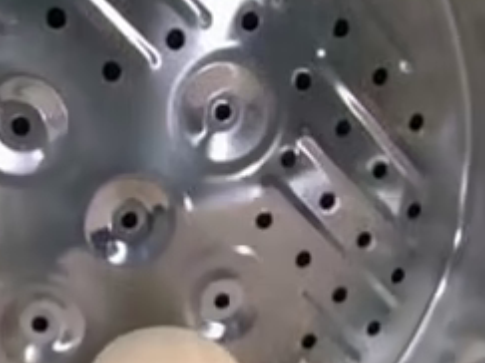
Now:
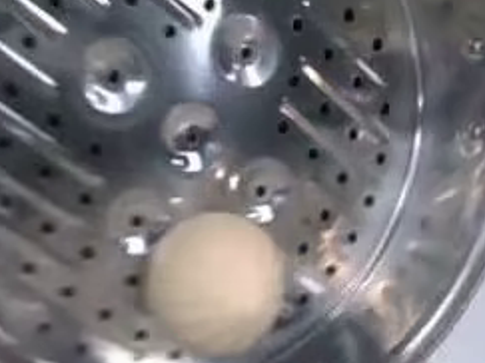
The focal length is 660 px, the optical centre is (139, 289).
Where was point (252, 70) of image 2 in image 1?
[228, 139]
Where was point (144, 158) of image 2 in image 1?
[58, 242]
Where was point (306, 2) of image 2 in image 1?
[320, 52]
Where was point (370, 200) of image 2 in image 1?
[375, 328]
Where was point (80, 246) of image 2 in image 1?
out of view
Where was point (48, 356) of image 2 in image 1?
out of view
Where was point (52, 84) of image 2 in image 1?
out of view
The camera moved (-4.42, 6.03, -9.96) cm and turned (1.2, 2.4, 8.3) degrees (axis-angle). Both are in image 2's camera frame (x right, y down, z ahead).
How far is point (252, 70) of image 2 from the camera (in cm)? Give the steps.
Match in image 1: (228, 139)
Lens distortion: small
With the camera's turn undone = (228, 139) rotated by (-1.2, -2.4, -8.3) degrees = (178, 145)
Disparity in y = 145 − 70 = 75 px
Pixels from centre = 145 − 289 = -144 px
Depth = (focal length × move down − pixels from centre × move ahead) / disparity = (660 × 6.03 − (-144) × (-9.96)) / 75 = (3979.8 − 1434.24) / 75 = 2545.56 / 75 = 33.9 cm
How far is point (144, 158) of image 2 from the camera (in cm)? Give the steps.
Match in image 1: (58, 242)
Lens distortion: small
With the camera's turn undone = (58, 242) rotated by (-1.2, -2.4, -8.3) degrees = (25, 270)
Disparity in x = 25 − 144 = -119 px
Pixels from centre = 25 − 139 = -114 px
Depth = (focal length × move right − pixels from centre × move ahead) / disparity = (660 × (-4.42) − (-114) × (-9.96)) / (-119) = (-2917.2 − 1135.44) / (-119) = -4052.64 / (-119) = 34.1 cm
